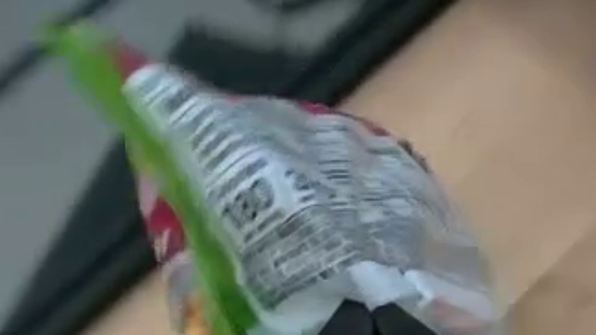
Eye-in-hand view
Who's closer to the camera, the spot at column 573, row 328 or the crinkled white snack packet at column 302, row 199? the crinkled white snack packet at column 302, row 199
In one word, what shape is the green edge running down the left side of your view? Strip
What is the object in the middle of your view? a crinkled plastic food packet
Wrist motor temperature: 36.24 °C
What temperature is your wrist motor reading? My wrist motor is reading 36.24 °C.
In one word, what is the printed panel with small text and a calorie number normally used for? Information
